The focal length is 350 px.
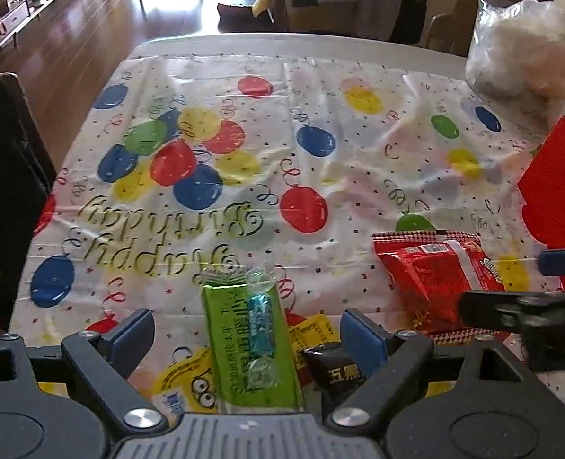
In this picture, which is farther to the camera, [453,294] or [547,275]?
[547,275]

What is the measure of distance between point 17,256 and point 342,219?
1.606 feet

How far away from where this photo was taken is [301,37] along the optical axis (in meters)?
0.497

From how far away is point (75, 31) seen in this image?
2.240 m

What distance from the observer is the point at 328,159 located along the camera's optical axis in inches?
13.06

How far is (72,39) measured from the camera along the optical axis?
7.065ft

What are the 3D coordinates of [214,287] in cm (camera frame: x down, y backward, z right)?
(3.5, -20.9, -4.1)

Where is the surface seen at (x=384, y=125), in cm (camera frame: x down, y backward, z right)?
(-11.6, -37.6, 11.6)

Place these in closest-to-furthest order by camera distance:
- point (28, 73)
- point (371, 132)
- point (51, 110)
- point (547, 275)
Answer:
point (547, 275) < point (371, 132) < point (51, 110) < point (28, 73)

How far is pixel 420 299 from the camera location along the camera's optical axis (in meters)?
0.218

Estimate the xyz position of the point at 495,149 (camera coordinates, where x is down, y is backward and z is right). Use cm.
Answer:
(-10.0, -38.4, 27.2)

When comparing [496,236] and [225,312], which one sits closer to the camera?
[225,312]

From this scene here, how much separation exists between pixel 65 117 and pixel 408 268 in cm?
190.8

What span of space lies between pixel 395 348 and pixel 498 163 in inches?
14.46

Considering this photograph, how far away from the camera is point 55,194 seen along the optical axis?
10.78 inches

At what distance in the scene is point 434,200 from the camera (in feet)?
1.039

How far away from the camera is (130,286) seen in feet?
0.769

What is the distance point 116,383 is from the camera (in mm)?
68

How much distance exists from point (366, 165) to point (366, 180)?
2.1cm

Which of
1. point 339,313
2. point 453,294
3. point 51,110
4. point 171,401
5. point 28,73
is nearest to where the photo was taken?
point 171,401

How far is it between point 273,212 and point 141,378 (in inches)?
6.40

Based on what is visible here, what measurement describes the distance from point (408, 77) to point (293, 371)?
44.0 cm
